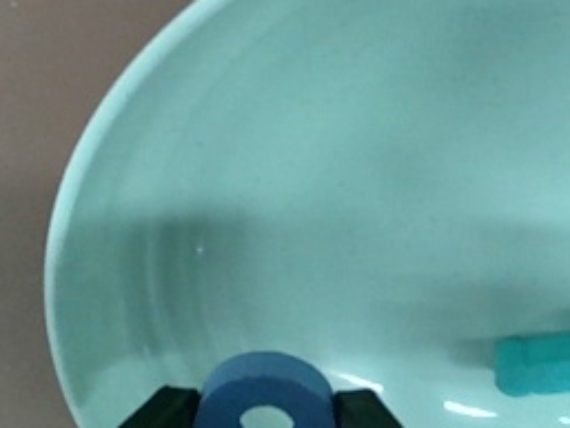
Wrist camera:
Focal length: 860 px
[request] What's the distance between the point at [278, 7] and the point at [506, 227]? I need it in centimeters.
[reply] 6.4
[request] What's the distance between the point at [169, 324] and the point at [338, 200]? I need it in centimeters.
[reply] 4.7
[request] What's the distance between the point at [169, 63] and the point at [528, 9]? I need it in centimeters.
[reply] 6.0
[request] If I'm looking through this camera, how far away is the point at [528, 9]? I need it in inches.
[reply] 5.5
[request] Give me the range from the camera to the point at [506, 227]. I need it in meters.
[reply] 0.166
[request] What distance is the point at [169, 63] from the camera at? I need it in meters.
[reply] 0.138
